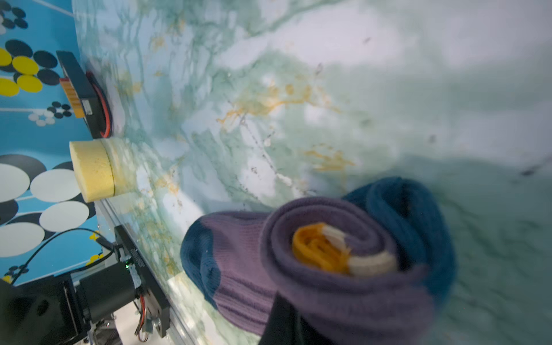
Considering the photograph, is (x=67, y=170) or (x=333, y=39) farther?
(x=67, y=170)

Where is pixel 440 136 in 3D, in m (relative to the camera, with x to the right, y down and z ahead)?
(0.048, -0.010, 0.063)

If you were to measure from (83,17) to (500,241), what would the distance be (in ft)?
1.604

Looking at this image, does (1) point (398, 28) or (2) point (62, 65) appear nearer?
(1) point (398, 28)

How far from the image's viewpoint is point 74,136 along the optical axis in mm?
427

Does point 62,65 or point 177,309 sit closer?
point 177,309

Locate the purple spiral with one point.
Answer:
(328, 269)

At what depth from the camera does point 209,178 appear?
15.0cm

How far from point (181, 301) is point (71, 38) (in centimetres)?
49.4

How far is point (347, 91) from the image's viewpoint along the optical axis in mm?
78

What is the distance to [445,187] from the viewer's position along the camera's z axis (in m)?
0.064

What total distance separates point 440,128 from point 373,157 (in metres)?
0.023

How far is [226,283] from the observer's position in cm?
14.1

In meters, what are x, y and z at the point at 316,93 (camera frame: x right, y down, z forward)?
(0.011, -0.031, 0.086)

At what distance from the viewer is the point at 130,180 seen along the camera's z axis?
279 mm

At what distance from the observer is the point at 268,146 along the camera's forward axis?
0.108 metres

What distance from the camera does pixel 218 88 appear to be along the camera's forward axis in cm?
12.5

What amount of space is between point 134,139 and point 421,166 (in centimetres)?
29.7
